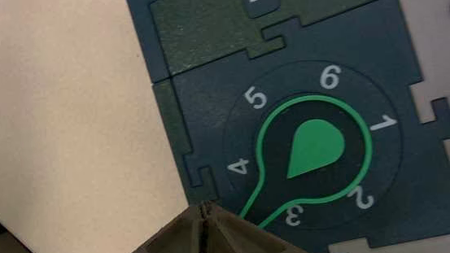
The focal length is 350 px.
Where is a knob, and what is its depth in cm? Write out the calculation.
Location: (317, 149)
Opposite edges: (290, 152), (343, 134)
Apparent span = √((343 - 290)² + (152 - 134)²) = 56 px
Physical span ≈ 2.0 cm
Depth = focal length · physical span / apparent span = 350 · 2.0 / 56 = 12.5 cm
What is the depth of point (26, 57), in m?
0.288
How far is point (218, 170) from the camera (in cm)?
16.3
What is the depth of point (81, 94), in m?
0.276
